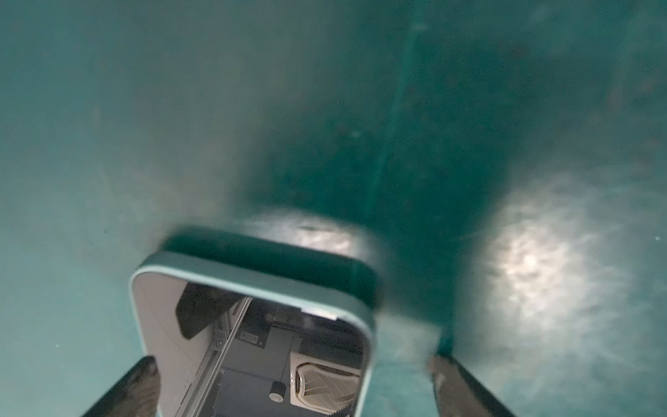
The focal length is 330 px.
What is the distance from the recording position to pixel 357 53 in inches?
2.50

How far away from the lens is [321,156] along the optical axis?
0.074 metres

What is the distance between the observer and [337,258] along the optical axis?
0.286 feet

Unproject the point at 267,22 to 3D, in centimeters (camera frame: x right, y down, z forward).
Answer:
(-1.3, -3.5, 6.2)

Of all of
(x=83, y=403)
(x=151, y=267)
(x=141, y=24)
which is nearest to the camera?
(x=141, y=24)

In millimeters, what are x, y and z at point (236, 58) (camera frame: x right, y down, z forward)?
(-21, -30, 66)

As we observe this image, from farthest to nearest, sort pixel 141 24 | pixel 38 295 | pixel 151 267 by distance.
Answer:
pixel 38 295 > pixel 151 267 > pixel 141 24

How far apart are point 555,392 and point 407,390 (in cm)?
3.9

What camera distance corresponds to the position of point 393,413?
11.5 centimetres

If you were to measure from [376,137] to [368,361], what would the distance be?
58 millimetres

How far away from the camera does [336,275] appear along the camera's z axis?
0.295 feet

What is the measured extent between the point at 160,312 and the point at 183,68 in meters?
0.066

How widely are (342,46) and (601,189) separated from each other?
58mm

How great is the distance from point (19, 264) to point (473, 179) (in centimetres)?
14.7

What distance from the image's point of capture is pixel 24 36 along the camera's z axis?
6.7 cm

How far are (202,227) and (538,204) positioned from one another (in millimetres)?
81

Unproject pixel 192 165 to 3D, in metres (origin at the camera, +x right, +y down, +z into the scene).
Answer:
(-0.036, -0.010, 0.079)

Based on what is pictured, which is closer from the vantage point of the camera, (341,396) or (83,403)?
(341,396)

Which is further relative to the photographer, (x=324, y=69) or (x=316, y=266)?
(x=316, y=266)

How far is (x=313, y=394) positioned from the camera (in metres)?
0.106

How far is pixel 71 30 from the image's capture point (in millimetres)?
66

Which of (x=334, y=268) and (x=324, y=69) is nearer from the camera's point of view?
(x=324, y=69)

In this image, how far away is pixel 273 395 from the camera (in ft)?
0.364
